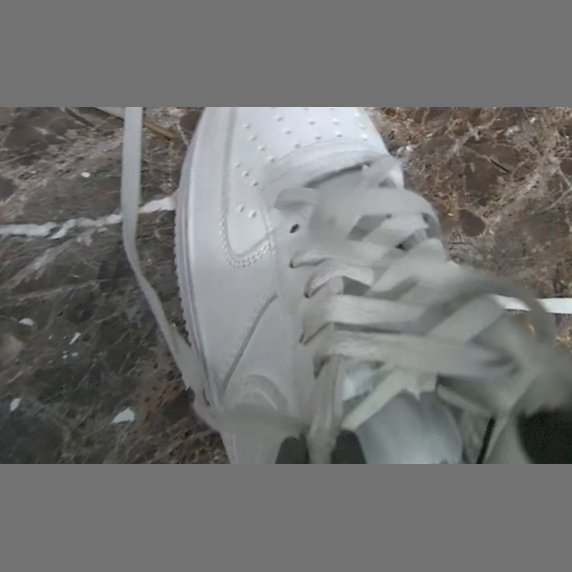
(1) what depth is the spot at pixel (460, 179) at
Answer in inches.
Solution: 10.0 in
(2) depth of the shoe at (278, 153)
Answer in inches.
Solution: 6.4 in
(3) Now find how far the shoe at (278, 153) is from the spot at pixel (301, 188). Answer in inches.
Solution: 0.8 in
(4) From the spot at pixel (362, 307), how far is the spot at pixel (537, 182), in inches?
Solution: 8.8 in
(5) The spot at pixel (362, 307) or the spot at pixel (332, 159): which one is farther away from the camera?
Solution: the spot at pixel (332, 159)
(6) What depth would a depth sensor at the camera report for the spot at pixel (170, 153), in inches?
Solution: 8.5 in
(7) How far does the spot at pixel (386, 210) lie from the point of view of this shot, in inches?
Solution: 5.3 in
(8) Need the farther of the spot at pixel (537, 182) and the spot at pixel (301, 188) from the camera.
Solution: the spot at pixel (537, 182)
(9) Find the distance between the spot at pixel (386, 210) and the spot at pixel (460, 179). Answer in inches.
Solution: 5.8 in
